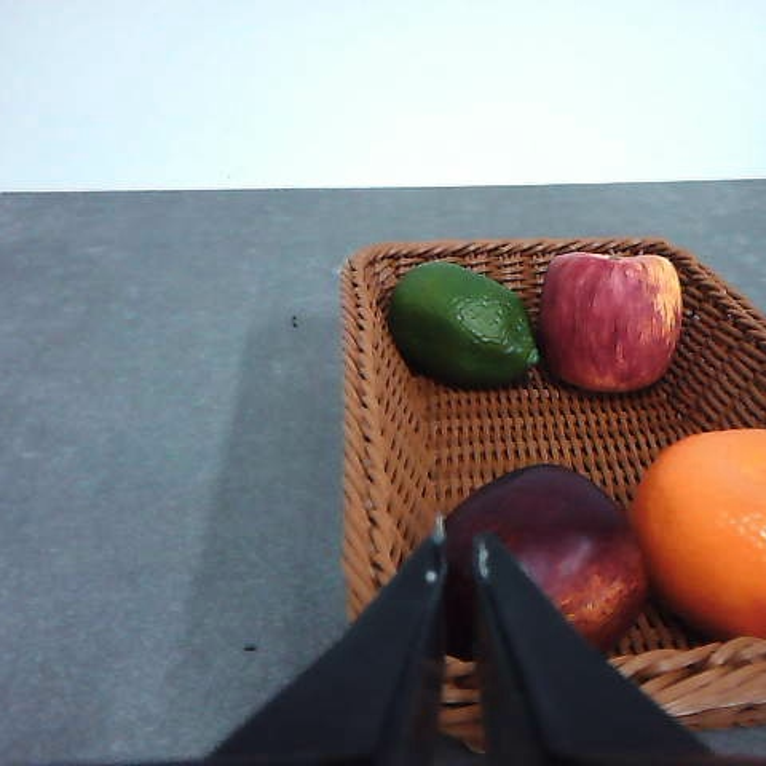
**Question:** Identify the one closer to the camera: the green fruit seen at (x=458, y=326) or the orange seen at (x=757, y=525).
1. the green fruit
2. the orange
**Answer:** 2

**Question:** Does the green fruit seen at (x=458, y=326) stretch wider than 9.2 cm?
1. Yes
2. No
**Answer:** 2

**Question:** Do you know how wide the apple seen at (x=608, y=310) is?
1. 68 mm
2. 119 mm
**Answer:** 1

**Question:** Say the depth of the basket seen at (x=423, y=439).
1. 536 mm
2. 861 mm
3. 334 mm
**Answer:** 3

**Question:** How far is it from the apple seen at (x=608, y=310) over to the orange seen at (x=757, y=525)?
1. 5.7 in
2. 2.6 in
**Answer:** 1

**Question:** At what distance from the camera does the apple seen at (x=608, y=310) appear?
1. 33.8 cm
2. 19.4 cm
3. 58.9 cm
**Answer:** 1

